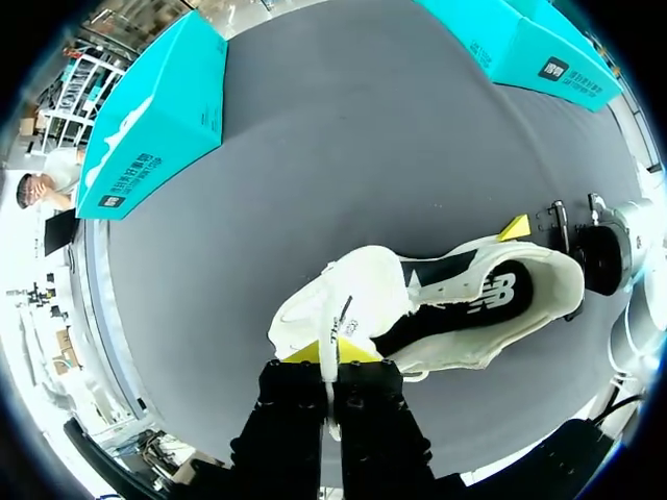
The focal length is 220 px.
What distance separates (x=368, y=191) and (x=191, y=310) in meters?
0.31

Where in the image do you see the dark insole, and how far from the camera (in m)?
(490, 301), 0.163 m

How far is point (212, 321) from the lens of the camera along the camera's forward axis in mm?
275

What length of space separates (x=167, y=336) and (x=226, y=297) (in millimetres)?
201

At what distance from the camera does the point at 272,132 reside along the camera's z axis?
0.791 feet

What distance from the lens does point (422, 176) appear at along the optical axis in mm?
208

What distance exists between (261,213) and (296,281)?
9.1 cm

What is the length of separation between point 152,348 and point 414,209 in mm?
549

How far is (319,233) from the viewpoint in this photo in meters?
0.23

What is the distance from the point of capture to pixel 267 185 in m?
0.24

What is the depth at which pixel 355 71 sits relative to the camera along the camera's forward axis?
21.3 centimetres

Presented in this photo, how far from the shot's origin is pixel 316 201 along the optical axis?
233 mm

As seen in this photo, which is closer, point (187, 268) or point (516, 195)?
point (516, 195)

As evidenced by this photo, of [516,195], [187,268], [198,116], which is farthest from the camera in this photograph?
[187,268]

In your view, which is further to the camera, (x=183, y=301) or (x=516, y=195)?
(x=183, y=301)

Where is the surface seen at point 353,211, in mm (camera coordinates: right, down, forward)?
(23, -45, 225)

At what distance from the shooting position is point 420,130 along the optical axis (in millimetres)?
204

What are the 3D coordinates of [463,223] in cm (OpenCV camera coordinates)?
(13.8, -3.4, 20.1)

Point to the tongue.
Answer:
[361, 301]
